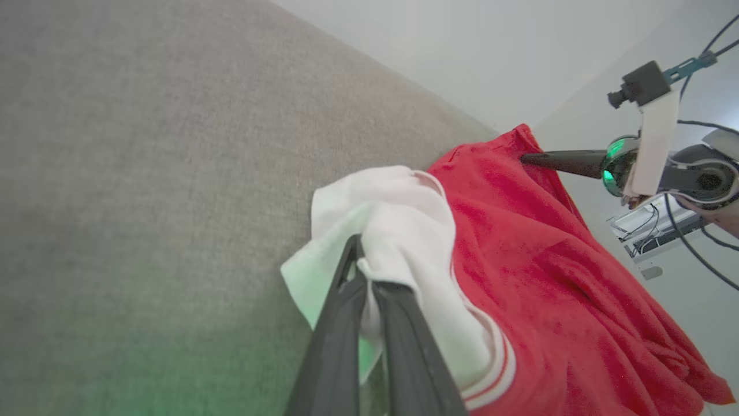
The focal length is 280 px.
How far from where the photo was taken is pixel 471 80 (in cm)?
56.5

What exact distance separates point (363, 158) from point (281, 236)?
81 mm

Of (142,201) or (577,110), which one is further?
(577,110)

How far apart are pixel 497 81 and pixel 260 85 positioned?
54.8cm

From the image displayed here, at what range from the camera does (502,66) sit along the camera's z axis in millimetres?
550

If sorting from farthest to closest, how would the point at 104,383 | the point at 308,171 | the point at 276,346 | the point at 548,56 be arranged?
the point at 548,56
the point at 308,171
the point at 276,346
the point at 104,383

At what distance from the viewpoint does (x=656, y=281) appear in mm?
1204

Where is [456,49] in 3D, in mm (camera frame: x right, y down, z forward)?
(157, -268, 506)

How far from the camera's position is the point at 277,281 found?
0.117m

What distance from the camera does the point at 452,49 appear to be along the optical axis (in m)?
0.505

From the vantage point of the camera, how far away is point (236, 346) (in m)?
0.099

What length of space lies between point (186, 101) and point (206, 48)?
5.4cm

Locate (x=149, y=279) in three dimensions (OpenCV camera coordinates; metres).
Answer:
(-0.074, 0.027, 0.095)

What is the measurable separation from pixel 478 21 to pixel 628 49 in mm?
424

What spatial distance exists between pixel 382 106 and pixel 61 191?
204 mm

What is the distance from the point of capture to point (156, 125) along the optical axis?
0.125m

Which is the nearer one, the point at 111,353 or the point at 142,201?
the point at 111,353

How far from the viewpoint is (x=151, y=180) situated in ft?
0.365

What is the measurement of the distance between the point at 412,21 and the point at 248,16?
0.323m

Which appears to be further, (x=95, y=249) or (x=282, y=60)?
(x=282, y=60)

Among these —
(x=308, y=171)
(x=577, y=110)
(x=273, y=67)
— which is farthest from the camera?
(x=577, y=110)

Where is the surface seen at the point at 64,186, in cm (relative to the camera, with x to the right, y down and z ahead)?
(-10.5, -0.4, 9.5)

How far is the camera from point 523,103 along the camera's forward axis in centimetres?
63.9
